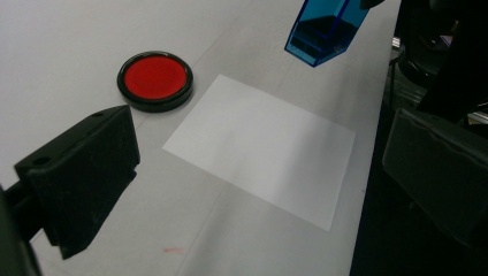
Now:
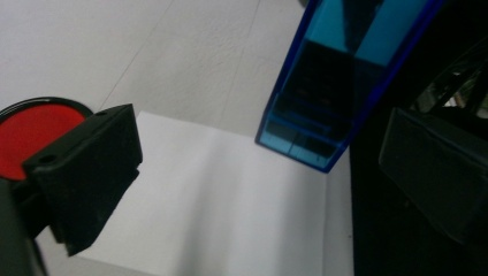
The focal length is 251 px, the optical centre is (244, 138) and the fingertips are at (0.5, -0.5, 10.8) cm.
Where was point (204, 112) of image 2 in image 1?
[265, 82]
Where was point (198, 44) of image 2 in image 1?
[267, 35]
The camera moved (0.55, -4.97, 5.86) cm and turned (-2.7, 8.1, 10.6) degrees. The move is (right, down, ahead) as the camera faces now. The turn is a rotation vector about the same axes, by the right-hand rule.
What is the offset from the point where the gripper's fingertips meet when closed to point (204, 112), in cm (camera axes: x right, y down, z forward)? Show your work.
In image 1: (265, 82)
Lens distortion: small
Without the rotation = (265, 82) rotated by (2.7, -8.1, -10.6) degrees = (218, 70)
Disparity in y = 70 - 112 = -42 px
Pixels from centre = 70 - 138 = -68 px
Depth = (focal length · move down - pixels from centre · move ahead) / disparity = (251 · (-4.97) - (-68) · 5.86) / (-42) = (-1247.47 - (-398.48)) / (-42) = -848.99 / (-42) = 20.2 cm
Right of the camera = (x - centre x) · depth / focal length = (204 - 244) · 20.2 / 251 = -3.2 cm
Down from the camera = (y - centre y) · depth / focal length = (112 - 138) · 20.2 / 251 = -2.1 cm
From the fingertips = (right, down, depth) - fingertips = (-3.2, -2.1, 20.2) - (0.5, -0.5, 10.8) = (-3.7, -1.6, 9.4) cm
Between the fingers? no
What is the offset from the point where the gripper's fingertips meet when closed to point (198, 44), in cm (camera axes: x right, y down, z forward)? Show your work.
In image 1: (267, 35)
Lens distortion: small
Without the rotation = (267, 35) rotated by (2.7, -8.1, -10.6) degrees = (211, 21)
Disparity in y = 21 - 44 = -23 px
Pixels from centre = 21 - 138 = -117 px
Depth = (focal length · move down - pixels from centre · move ahead) / disparity = (251 · (-4.97) - (-117) · 5.86) / (-23) = (-1247.47 - (-685.62)) / (-23) = -561.85 / (-23) = 24.4 cm
Right of the camera = (x - centre x) · depth / focal length = (198 - 244) · 24.4 / 251 = -4.5 cm
Down from the camera = (y - centre y) · depth / focal length = (44 - 138) · 24.4 / 251 = -9.1 cm
From the fingertips = (right, down, depth) - fingertips = (-4.5, -9.1, 24.4) - (0.5, -0.5, 10.8) = (-5.0, -8.6, 13.6) cm
Between the fingers? no
